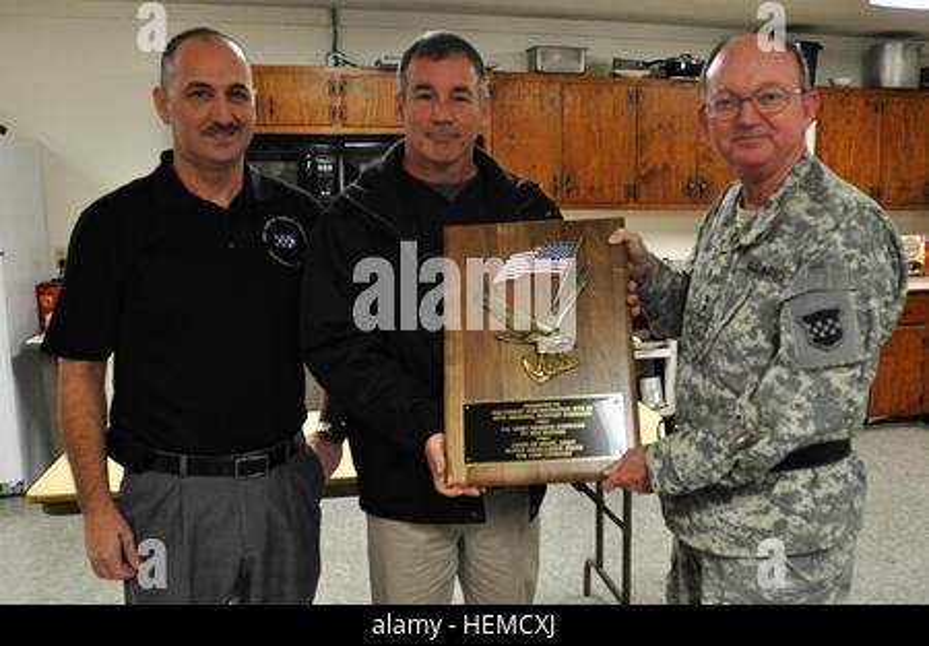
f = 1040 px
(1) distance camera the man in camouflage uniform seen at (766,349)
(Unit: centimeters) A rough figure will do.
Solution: 160cm
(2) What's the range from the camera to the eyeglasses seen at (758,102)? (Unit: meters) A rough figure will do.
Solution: 1.63m
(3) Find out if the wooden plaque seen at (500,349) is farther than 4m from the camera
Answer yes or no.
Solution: No
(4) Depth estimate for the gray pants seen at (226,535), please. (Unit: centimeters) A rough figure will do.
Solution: 181cm
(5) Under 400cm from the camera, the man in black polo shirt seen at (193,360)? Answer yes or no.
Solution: Yes
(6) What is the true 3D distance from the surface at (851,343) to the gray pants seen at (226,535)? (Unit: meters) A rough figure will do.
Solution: 1.08m
